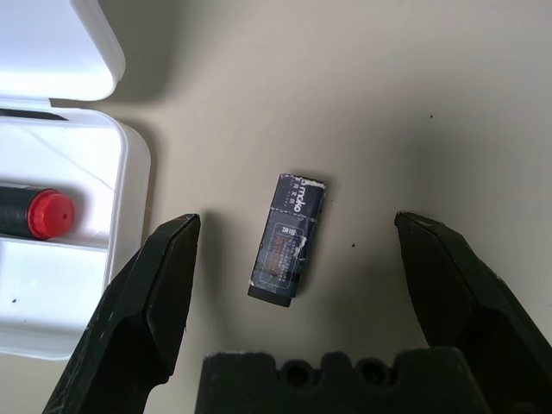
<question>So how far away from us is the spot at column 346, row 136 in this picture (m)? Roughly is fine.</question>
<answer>0.13 m.</answer>
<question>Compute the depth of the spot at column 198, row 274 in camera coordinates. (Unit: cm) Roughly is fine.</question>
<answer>13 cm.</answer>
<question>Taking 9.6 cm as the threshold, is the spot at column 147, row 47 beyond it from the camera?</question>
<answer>Yes.</answer>
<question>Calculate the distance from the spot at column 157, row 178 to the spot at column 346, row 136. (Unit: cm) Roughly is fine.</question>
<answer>7 cm.</answer>
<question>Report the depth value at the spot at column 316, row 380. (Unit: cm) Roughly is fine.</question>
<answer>6 cm.</answer>
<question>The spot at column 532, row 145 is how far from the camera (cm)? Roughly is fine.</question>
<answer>12 cm.</answer>
